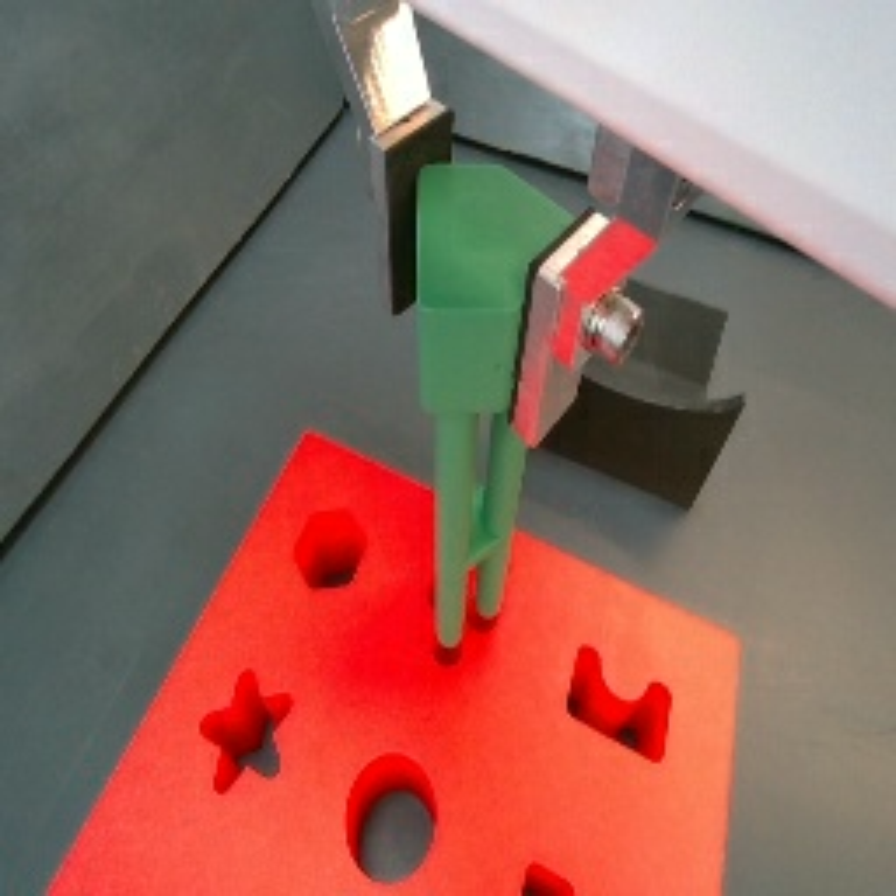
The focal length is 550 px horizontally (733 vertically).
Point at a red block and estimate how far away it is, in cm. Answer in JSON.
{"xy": [579, 743], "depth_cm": 22.2}
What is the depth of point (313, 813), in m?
0.210
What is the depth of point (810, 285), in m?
0.427
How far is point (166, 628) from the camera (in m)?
0.295
